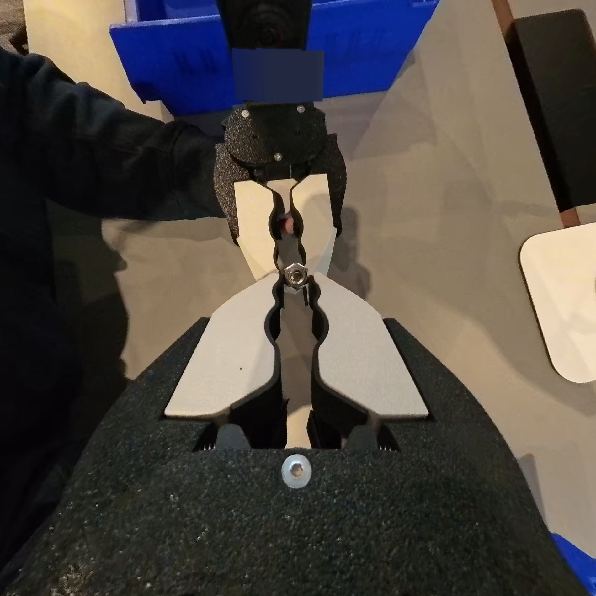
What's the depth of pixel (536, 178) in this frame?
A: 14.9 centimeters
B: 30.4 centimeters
B
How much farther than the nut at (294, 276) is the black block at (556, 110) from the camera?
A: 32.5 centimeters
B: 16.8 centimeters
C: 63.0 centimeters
B
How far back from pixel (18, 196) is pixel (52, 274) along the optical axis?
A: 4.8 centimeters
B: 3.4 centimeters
A
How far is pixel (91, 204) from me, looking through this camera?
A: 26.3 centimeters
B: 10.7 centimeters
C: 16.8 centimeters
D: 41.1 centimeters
A
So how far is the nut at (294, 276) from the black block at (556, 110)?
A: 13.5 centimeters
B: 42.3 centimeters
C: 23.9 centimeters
B
